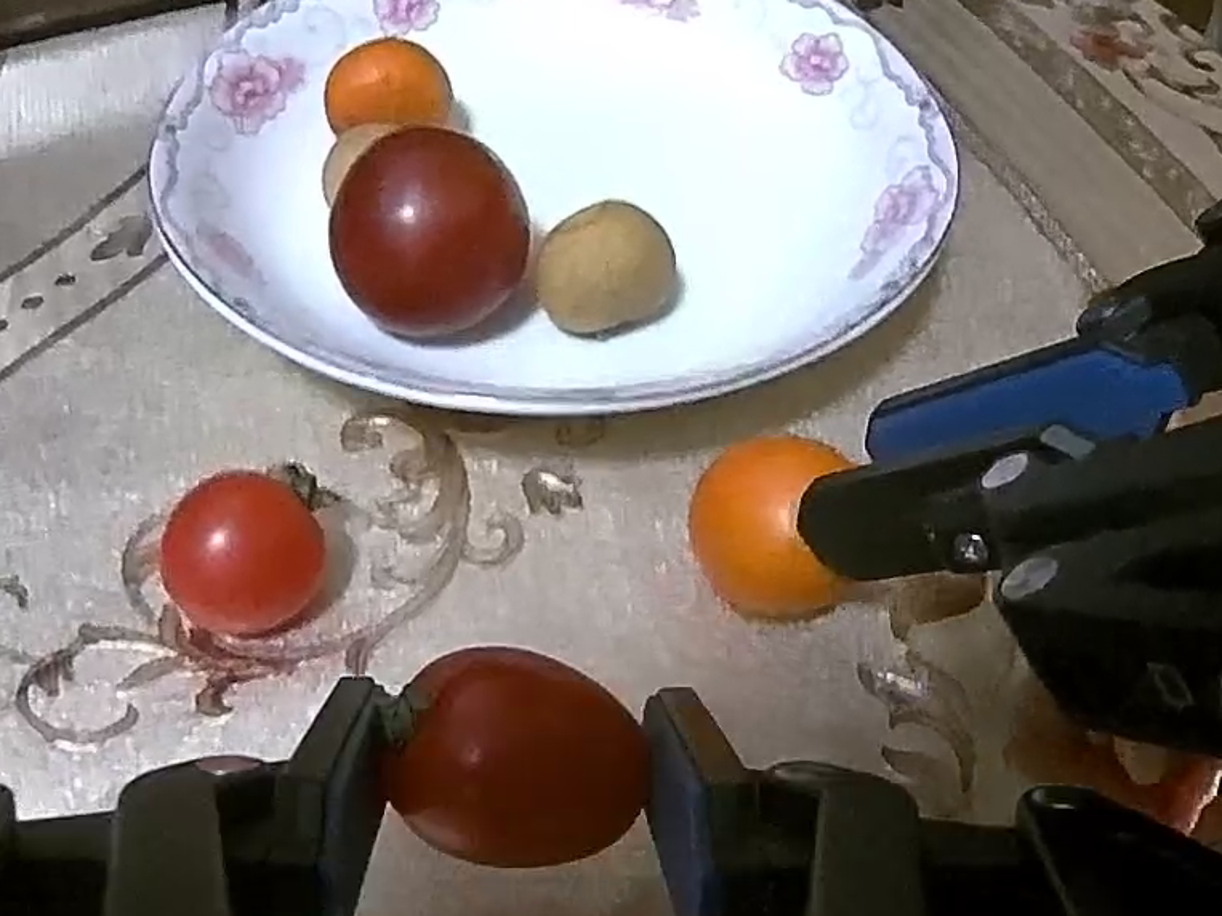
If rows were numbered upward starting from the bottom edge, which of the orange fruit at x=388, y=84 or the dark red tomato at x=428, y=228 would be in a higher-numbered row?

The orange fruit.

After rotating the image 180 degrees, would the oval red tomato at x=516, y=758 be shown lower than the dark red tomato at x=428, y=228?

No.

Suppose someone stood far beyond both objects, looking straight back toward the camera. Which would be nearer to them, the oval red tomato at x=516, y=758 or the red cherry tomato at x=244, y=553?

The red cherry tomato.

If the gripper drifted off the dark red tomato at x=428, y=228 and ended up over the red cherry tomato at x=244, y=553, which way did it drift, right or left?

Left.

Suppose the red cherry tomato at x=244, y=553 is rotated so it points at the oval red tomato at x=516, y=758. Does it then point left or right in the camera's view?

Right.

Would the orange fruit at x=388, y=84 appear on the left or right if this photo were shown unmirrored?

Left.

